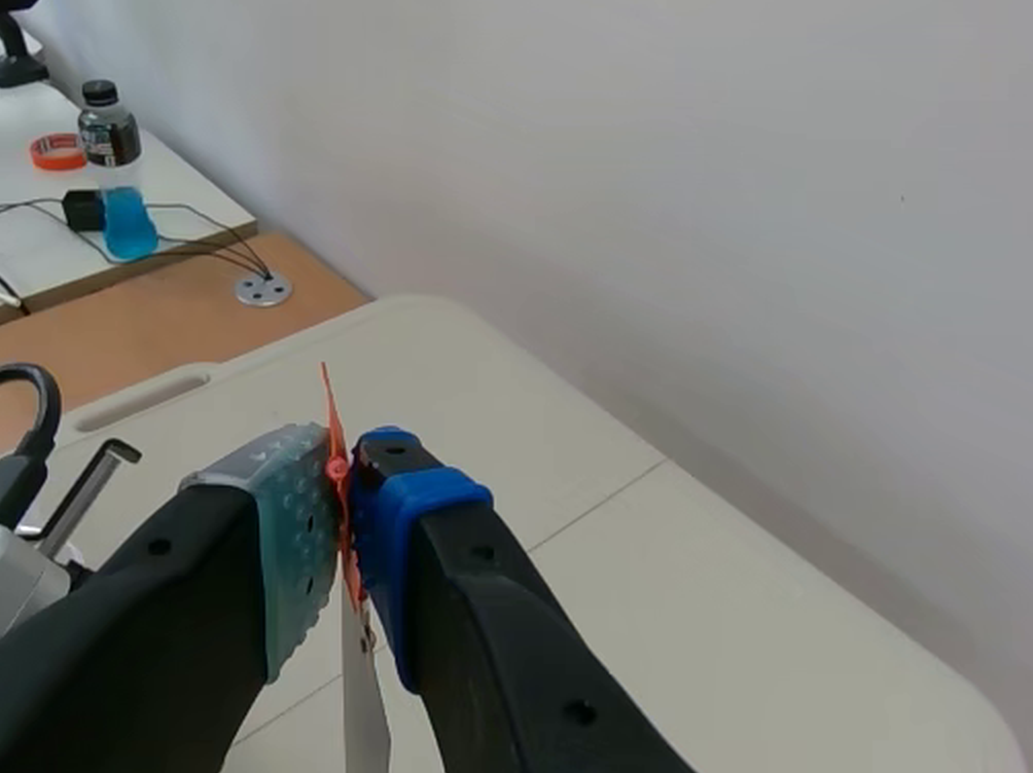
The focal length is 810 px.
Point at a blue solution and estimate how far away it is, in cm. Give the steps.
Location: (130, 229)
Endpoints: (114, 187), (137, 257)
Span in the image = sqrt((137 - 114)^2 + (257 - 187)^2) = 74 px
Physical span ≈ 9.3 cm
Depth = focal length * physical span / span in the image = 810 * 9.3 / 74 = 101.8 cm
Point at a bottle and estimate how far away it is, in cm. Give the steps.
Location: (108, 126)
Endpoints: (97, 81), (138, 257)
Span in the image = sqrt((138 - 97)^2 + (257 - 81)^2) = 181 px
Physical span ≈ 22.3 cm
Depth = focal length * physical span / span in the image = 810 * 22.3 / 181 = 99.8 cm
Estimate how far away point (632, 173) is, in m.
0.655
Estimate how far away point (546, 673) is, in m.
0.070
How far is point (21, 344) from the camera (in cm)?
95.7
